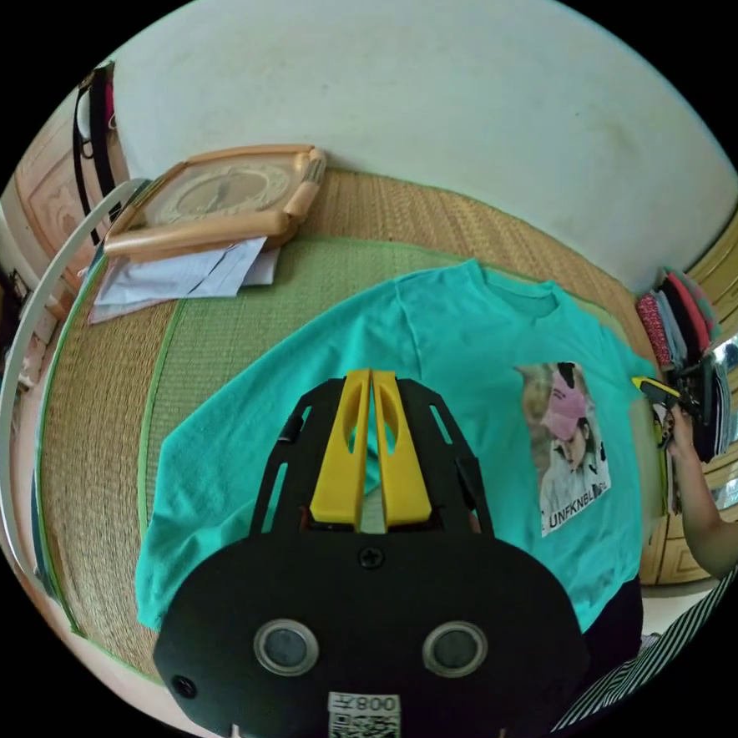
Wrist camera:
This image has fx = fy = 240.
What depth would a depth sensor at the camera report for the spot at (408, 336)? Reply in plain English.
The spot at (408, 336) appears at a camera distance of 30.9 cm.
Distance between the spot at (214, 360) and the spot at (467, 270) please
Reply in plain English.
A string stretched from the spot at (214, 360) to the spot at (467, 270) would measure 41.2 cm.
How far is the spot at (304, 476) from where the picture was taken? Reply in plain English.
From the viewpoint of this photo, the spot at (304, 476) is 6.9 cm away.
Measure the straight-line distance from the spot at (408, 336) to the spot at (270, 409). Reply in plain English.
The real-world distance between the spot at (408, 336) and the spot at (270, 409) is approximately 19.4 cm.
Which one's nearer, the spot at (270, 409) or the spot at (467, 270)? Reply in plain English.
Comparing how far the spot at (270, 409) and the spot at (467, 270) are from the camera, the nearer is the spot at (270, 409).
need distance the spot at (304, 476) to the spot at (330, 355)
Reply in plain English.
Going straight from the spot at (304, 476) to the spot at (330, 355) covers 21.3 cm.
